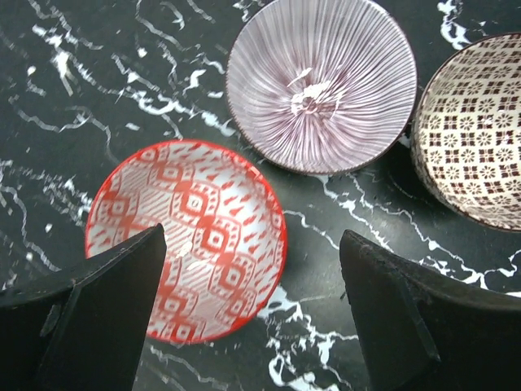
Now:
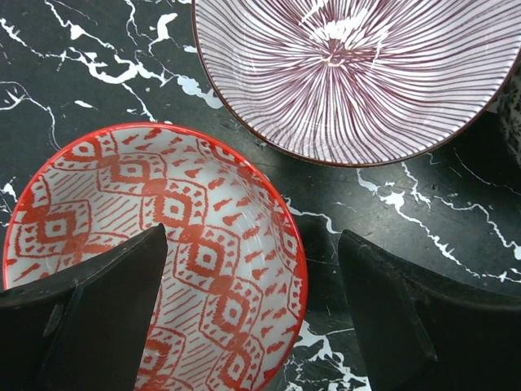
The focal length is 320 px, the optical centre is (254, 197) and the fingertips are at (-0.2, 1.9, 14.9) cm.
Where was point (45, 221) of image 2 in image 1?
[113, 202]
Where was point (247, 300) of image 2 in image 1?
[244, 268]
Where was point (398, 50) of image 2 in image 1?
[350, 106]
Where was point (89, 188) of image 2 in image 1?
[142, 182]
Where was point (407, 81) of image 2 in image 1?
[355, 126]
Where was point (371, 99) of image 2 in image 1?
[332, 136]
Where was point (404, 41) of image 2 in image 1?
[353, 101]
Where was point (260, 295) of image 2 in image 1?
[254, 263]
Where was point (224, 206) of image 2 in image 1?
[231, 202]
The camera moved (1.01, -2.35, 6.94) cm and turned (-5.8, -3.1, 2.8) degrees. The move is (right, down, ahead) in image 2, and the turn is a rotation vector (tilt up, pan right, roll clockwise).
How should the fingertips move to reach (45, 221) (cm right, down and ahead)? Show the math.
In image 1: (113, 202)
Lens distortion: small
Without the rotation = (113, 202) rotated by (5.8, 3.1, -2.8) degrees = (133, 176)
Disparity in x = 133 - 45 = 88 px
Pixels from centre = 133 - 254 = -121 px
Depth = (focal length · move right - pixels from centre · move ahead) / disparity = (320 · 1.01 - (-121) · 6.94) / 88 = (323.2 - (-839.74)) / 88 = 1162.94 / 88 = 13.2 cm
Right of the camera ≈ -8.8 cm
Down from the camera ≈ 1.0 cm
From the fingertips = (right, down, depth) - fingertips = (-8.8, 1.0, 13.2) - (-0.2, 1.9, 14.9) = (-8.6, -0.9, -1.7) cm
Between the fingers? no
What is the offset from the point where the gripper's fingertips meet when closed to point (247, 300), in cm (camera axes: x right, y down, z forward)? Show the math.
In image 1: (244, 268)
Lens distortion: small
Without the rotation = (244, 268) rotated by (5.8, 3.1, -2.8) degrees = (264, 235)
Disparity in y = 235 - 300 = -65 px
Pixels from centre = 235 - 197 = 38 px
Depth = (focal length · move down - pixels from centre · move ahead) / disparity = (320 · (-2.35) - 38 · 6.94) / (-65) = (-752 - 263.72) / (-65) = -1015.72 / (-65) = 15.6 cm
Right of the camera = (x - centre x) · depth / focal length = (247 - 254) · 15.6 / 320 = -0.3 cm
Down from the camera = (y - centre y) · depth / focal length = (300 - 197) · 15.6 / 320 = 5.0 cm
From the fingertips = (right, down, depth) - fingertips = (-0.3, 5.0, 15.6) - (-0.2, 1.9, 14.9) = (-0.1, 3.1, 0.7) cm
Between the fingers? no
